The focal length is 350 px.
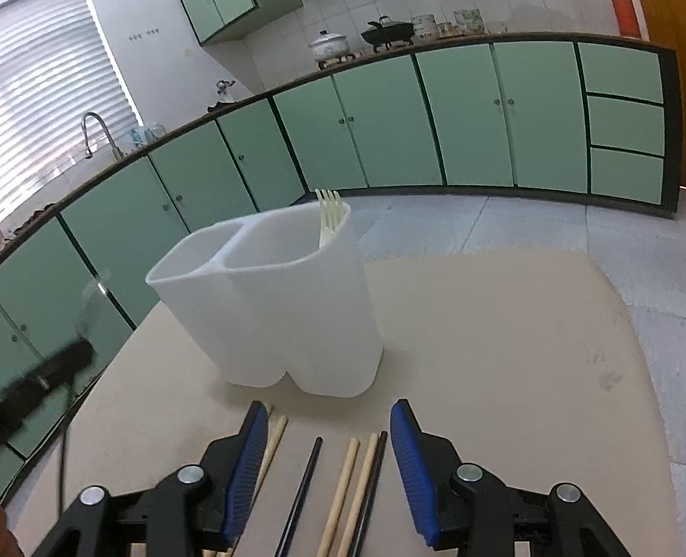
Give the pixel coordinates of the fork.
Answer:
(331, 216)

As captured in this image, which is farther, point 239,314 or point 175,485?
point 239,314

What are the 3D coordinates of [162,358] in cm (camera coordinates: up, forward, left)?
(-8.7, 34.6, 20.6)

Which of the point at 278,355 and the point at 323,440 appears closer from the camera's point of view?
the point at 323,440

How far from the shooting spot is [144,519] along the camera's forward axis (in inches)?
2.17

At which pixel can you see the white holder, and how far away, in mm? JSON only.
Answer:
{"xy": [273, 297], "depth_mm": 178}

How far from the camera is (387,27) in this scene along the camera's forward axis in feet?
4.496

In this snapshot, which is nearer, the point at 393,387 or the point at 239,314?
the point at 239,314

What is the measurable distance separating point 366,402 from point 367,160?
1728 millimetres

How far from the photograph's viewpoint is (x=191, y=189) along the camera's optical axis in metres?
1.486

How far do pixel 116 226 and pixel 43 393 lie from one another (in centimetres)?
139.3

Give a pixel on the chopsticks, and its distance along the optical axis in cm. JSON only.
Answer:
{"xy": [329, 525], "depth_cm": 15.4}

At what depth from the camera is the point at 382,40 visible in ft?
4.850

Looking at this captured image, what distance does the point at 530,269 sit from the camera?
0.285 meters

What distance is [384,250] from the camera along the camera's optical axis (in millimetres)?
1380

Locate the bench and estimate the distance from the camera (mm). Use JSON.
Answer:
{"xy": [525, 359], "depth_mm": 210}

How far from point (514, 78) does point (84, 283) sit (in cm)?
194.4

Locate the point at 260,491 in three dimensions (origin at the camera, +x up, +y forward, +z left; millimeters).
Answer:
(-136, 186, 53)

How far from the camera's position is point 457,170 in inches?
60.68

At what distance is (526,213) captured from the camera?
4.303 ft

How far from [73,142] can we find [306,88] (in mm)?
1334
